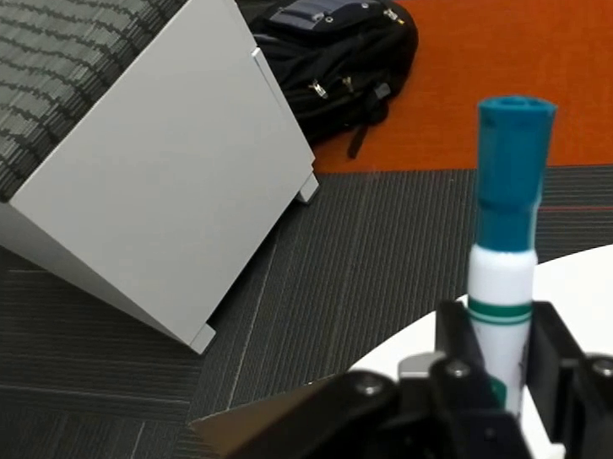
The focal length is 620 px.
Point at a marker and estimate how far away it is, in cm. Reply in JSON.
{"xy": [516, 117], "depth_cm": 13.6}
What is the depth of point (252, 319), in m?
1.17
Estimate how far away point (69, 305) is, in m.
1.27
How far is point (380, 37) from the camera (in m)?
1.31
